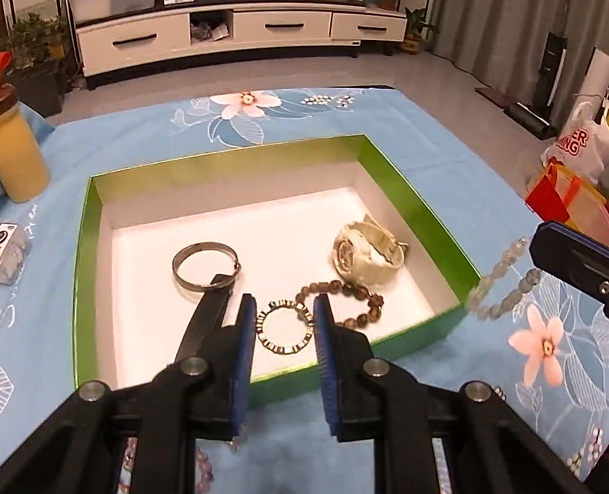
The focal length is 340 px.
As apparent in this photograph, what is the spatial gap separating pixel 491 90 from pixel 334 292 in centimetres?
238.3

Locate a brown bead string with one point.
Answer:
(348, 290)

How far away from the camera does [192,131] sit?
0.434 m

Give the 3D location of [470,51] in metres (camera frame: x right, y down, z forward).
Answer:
(1.303, -1.451, 2.018)

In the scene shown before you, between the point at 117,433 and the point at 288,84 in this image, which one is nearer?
the point at 117,433

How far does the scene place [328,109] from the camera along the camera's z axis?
50.7cm

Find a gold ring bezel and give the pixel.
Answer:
(285, 326)

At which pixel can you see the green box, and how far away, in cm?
[417,203], 27.8 cm

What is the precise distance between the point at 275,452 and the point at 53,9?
7.148 ft

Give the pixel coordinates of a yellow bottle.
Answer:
[12,145]

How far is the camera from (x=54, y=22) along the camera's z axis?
3.570ft

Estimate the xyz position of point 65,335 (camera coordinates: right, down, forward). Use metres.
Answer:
(-0.199, 0.081, 0.226)

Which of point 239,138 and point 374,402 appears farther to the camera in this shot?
point 239,138

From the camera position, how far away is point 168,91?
1429 millimetres

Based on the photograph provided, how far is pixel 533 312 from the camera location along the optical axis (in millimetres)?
295

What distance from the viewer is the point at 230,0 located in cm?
140.8

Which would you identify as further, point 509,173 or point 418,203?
point 509,173

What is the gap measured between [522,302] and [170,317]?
34.5 cm

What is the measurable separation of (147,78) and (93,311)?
5.765ft

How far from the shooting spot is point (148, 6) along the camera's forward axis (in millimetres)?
1234

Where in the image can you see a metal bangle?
(204, 265)

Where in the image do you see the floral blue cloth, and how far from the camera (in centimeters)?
[152, 134], 42.0 centimeters

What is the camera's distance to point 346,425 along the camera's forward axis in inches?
2.74
